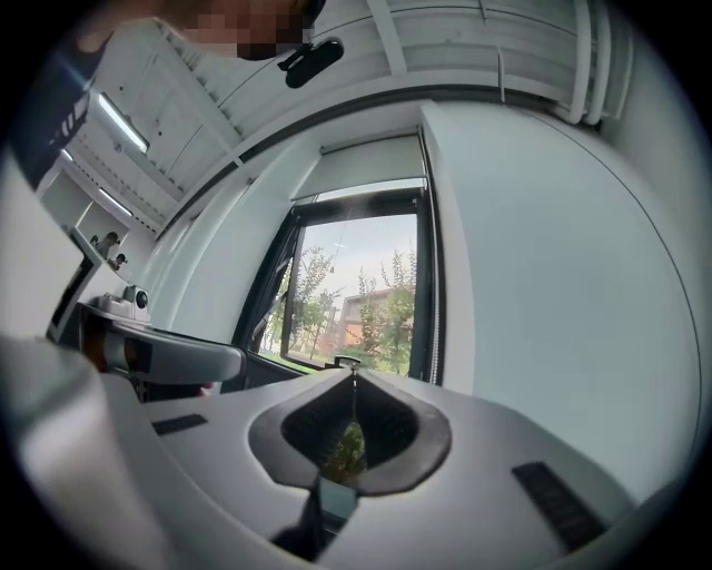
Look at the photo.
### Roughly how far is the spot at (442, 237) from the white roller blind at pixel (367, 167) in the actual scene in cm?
64.6

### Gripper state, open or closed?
Looks closed, tips together.

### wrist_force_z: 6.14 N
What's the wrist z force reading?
6.14 N

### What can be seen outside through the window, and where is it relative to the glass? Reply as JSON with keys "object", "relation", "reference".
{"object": "green trees", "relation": "behind", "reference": "window glass"}

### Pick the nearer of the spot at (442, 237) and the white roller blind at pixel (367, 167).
spot at (442, 237)

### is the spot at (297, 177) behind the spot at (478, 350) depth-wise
Yes

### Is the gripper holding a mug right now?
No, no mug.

